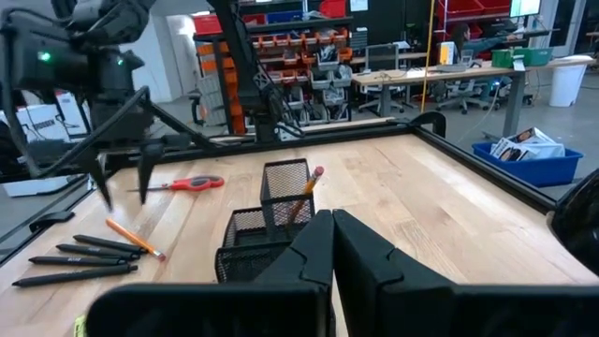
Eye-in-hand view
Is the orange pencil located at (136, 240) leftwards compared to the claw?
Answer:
Yes.
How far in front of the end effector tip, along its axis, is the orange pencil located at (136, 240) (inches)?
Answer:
About 10.5 in, forward only.
